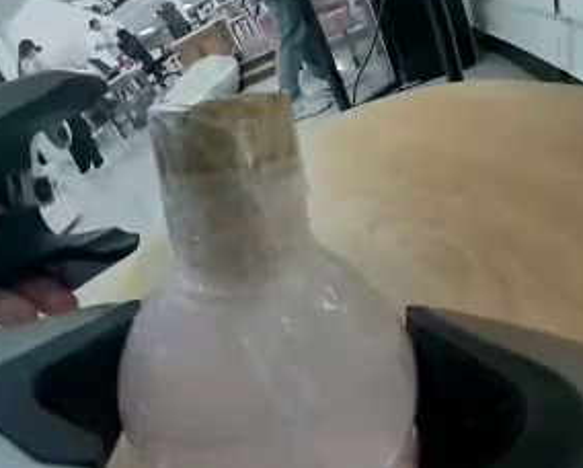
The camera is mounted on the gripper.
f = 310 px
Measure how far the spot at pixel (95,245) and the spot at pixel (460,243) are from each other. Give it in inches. 7.2 inches
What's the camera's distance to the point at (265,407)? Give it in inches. 3.0 inches
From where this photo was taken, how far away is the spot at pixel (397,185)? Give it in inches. 8.4 inches
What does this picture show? A gripper holds a rounded, pale pinkish bottle with a brown stopper and clear wrapping, next to a light wooden surface in a busy room.
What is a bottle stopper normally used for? Sealing a bottle's opening
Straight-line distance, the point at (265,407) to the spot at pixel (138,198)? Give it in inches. 82.3 inches
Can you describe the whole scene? In the foreground, dark gripper jaws sit on either side of a pale, round-bodied bottle with a brown top wrapped in clear plastic. A light wood surface with a curved edge is behind it on the right. In the background, several people are in a bright room with desks and equipment.
